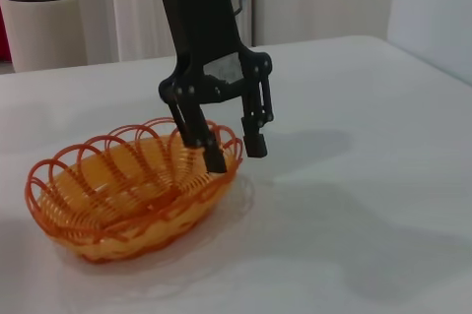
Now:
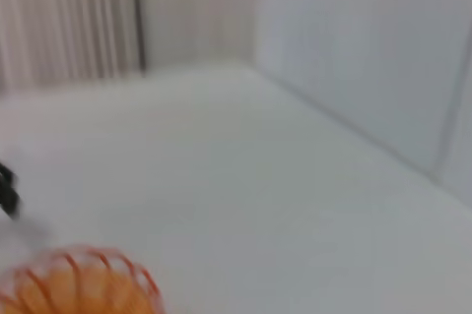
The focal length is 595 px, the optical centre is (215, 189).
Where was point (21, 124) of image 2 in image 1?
[132, 84]
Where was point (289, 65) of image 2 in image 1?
[424, 36]
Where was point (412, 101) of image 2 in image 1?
out of view
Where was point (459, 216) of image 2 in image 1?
out of view
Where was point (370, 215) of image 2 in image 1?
out of view
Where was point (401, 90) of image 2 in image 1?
out of view
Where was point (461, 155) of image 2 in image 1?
out of view
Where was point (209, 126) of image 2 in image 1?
[331, 93]
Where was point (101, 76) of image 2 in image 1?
hidden
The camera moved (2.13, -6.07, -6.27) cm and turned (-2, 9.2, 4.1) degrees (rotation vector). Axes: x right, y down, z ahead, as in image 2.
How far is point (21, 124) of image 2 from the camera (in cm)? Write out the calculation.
Match in image 1: (132, 84)
Lens distortion: small
Corrected for the turn = (132, 84) rotated by (2, -9.2, -4.1) degrees = (22, 68)
Disparity in y = 68 - 124 = -56 px
Pixels from centre = 68 - 189 = -121 px
Depth = (focal length * move down - pixels from centre * move ahead) / disparity = (595 * (-6.07) - (-121) * (-6.27)) / (-56) = (-3611.65 - 758.67) / (-56) = -4370.32 / (-56) = 78.0 cm
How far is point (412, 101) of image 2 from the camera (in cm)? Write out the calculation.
Match in image 1: out of view, so can't triangulate
Estimated depth ≈ 64.6 cm
